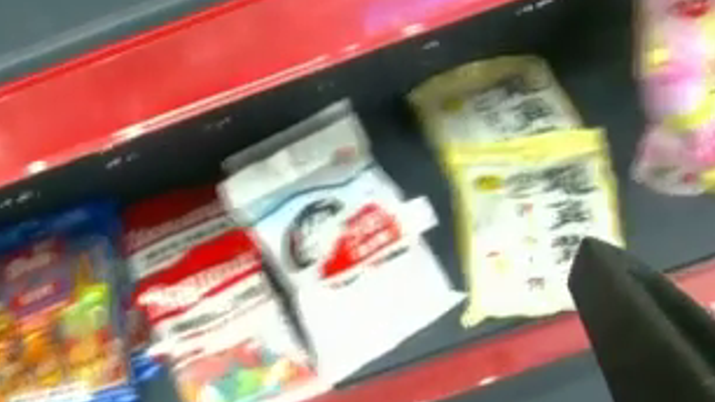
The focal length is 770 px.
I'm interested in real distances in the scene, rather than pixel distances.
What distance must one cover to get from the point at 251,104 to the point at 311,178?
0.105 meters

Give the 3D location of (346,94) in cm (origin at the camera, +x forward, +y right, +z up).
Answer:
(81.6, -1.4, 10.5)

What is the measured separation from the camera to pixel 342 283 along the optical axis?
2.230 feet

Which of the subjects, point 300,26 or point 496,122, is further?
point 496,122

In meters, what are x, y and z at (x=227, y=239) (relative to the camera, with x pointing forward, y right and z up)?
(0.704, -0.119, -0.037)

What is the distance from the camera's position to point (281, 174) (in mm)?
728

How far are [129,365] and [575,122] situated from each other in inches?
18.55

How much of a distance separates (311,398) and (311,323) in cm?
6.5

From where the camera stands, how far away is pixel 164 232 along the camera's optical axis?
743mm

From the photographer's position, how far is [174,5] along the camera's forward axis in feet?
1.063

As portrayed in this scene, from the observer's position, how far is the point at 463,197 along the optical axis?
738mm

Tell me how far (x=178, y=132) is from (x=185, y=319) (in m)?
0.202

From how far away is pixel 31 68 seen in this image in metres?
0.315

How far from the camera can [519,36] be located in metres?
0.848

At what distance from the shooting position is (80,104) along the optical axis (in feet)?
1.054

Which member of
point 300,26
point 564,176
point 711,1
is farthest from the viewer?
point 564,176

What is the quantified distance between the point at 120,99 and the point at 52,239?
0.462 metres

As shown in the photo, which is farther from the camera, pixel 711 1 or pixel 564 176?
pixel 564 176

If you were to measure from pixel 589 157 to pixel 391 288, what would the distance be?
0.221 meters

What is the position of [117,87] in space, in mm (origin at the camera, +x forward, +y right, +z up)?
(323, -101, 48)

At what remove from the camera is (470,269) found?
0.693m

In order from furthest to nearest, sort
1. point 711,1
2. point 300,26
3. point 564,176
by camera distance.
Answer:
point 564,176, point 711,1, point 300,26
